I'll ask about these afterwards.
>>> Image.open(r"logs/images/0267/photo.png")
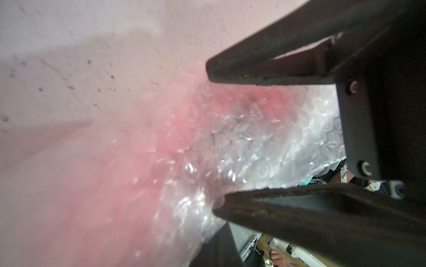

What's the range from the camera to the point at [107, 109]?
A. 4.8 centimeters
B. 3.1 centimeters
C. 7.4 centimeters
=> C
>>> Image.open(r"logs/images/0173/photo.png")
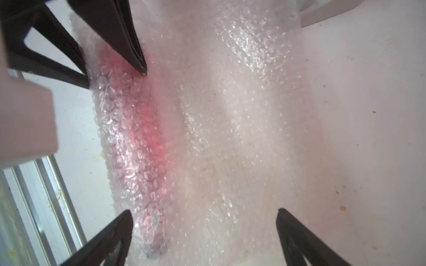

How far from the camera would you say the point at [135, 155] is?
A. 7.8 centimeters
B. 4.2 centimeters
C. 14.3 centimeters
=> C
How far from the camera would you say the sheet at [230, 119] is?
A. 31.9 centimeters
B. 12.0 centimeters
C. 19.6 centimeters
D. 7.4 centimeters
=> C
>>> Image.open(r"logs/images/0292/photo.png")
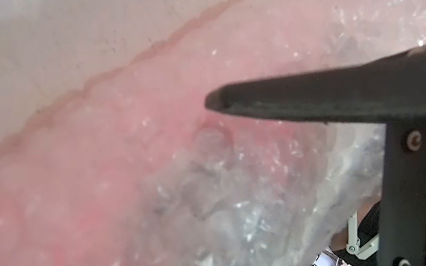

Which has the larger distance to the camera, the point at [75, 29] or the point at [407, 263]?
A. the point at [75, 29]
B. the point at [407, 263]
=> B
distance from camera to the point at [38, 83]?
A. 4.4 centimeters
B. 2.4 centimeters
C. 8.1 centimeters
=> C
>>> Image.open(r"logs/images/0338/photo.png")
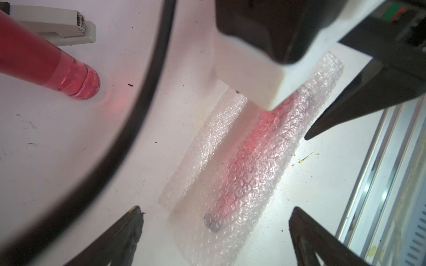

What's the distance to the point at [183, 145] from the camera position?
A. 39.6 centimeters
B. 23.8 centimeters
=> B
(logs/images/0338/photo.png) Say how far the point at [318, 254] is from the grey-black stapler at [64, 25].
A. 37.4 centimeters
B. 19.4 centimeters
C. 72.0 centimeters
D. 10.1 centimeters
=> A
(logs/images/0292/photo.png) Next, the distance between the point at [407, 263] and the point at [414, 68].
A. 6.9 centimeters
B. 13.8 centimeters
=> A
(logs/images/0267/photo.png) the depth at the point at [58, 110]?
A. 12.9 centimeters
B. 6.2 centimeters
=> B
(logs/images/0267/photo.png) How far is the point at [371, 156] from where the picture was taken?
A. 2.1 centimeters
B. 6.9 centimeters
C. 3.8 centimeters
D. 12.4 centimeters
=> B
